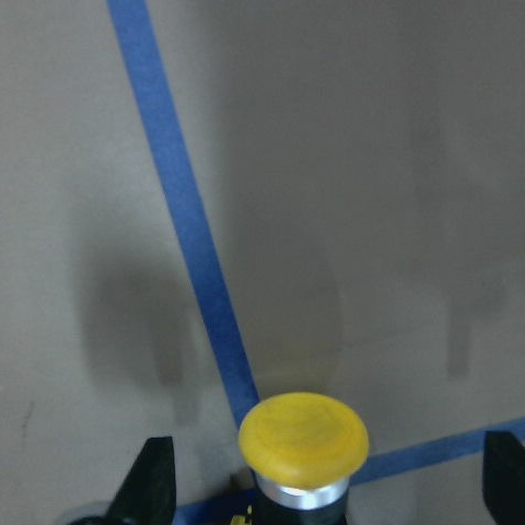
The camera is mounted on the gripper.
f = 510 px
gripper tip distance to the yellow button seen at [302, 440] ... 17 mm
